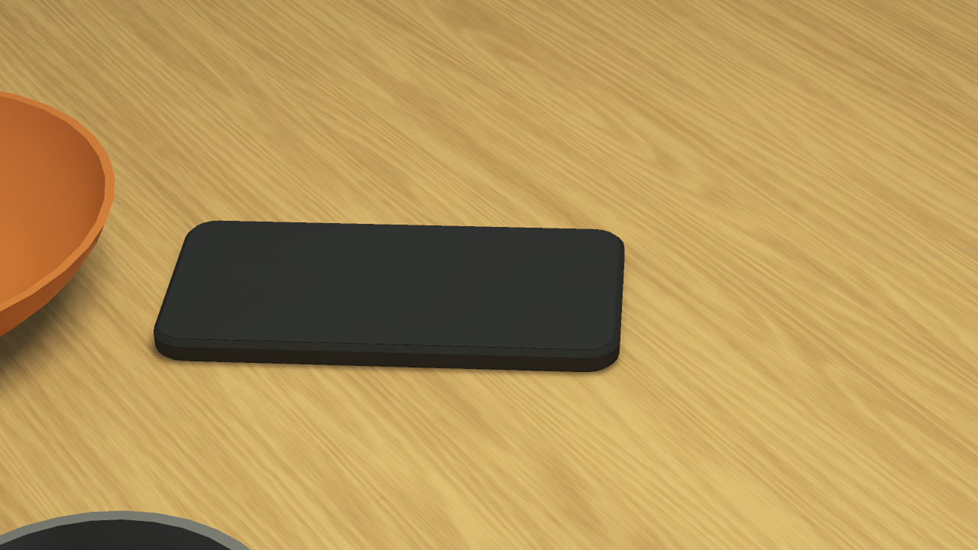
Operator: From the point at 646,347, how far is the phone located at 395,296? (Unit: inches) Number only.
Robot: 3.1
Operator: Let me know the depth of the phone located at 395,296. (Unit: inches) Number only.
Robot: 27.1
Operator: which one closer to camera, the point at 487,96 or the point at 566,458?
Robot: point at 566,458
Operator: Say the depth of the point at 8,127. (Unit: inches) Number only.
Robot: 29.3
Operator: Please determine how far apart the point at 566,458 and the point at 502,365 are. (Unit: inches) Number only.
Robot: 1.8
Operator: Compute the depth of the point at 734,483 in camera coordinates. (Unit: inches) Number only.
Robot: 24.5
